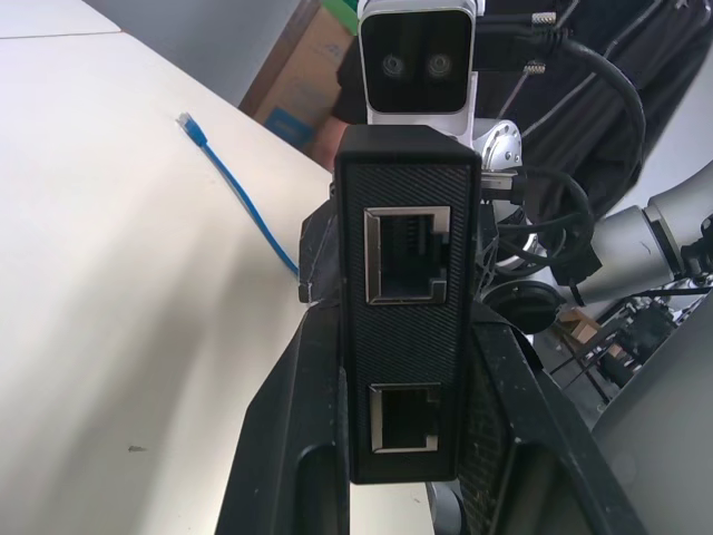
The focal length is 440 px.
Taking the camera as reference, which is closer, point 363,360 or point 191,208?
point 363,360

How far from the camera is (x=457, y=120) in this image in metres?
0.168

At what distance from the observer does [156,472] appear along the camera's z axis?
0.185m

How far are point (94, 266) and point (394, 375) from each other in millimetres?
229

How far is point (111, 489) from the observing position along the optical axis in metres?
0.167

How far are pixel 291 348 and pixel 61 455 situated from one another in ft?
0.477

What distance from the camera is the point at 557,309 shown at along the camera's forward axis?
344 mm

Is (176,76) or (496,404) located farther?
(176,76)

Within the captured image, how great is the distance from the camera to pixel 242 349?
0.271 metres

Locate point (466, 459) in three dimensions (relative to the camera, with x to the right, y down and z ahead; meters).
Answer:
(0.019, 0.032, 0.075)

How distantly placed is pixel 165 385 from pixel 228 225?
0.597 feet

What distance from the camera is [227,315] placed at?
285 mm

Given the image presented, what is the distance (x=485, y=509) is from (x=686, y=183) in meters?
0.352

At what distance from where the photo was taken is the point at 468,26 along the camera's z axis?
0.467ft

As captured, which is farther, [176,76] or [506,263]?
[176,76]

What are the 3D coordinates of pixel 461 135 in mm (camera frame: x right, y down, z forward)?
(41, -53, 173)

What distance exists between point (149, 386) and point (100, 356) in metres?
0.026

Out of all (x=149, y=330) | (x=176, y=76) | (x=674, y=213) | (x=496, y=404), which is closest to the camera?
(x=496, y=404)

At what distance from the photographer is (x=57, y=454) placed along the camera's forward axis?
16.4 centimetres

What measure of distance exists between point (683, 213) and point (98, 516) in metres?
0.383

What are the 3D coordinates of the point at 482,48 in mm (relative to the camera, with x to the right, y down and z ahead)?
(47, -83, 163)

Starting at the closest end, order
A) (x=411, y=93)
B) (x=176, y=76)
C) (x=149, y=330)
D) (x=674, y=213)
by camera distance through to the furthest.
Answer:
(x=411, y=93), (x=149, y=330), (x=674, y=213), (x=176, y=76)

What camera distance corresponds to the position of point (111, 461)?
17.5 centimetres
